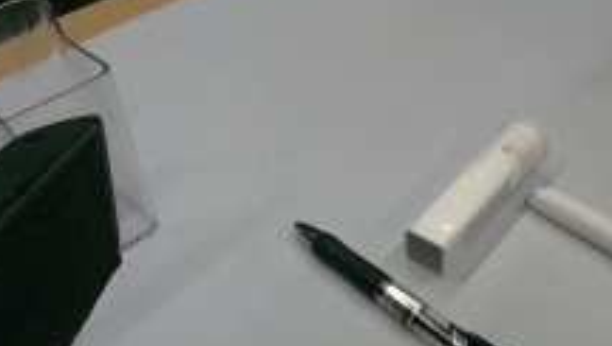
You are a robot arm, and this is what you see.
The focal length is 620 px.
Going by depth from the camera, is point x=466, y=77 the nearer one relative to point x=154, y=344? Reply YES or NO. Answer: NO
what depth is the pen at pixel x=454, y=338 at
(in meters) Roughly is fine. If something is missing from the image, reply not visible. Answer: ~0.22 metres
